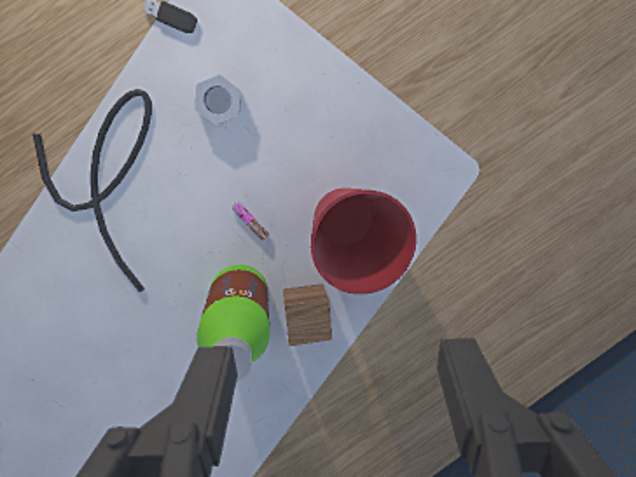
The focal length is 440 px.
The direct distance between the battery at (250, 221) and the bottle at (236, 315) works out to eleven centimetres.
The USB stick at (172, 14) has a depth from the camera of thirty-eight centimetres.
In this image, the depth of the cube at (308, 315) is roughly forty-three centimetres.
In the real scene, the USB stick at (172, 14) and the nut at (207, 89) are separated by seven centimetres, point to point.
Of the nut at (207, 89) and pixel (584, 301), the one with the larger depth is pixel (584, 301).
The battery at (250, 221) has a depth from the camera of forty-four centimetres.
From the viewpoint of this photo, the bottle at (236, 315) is thirty-six centimetres away.
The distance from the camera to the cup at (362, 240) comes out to forty-six centimetres.
